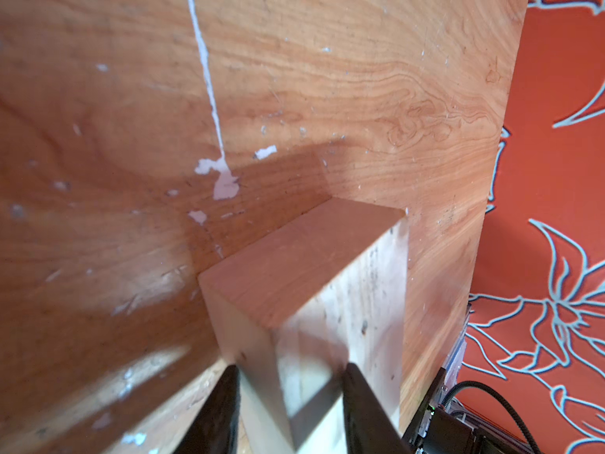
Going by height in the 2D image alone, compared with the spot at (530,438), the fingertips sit higher.
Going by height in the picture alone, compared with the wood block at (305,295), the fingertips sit lower.
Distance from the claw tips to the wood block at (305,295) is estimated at 4.1 centimetres.
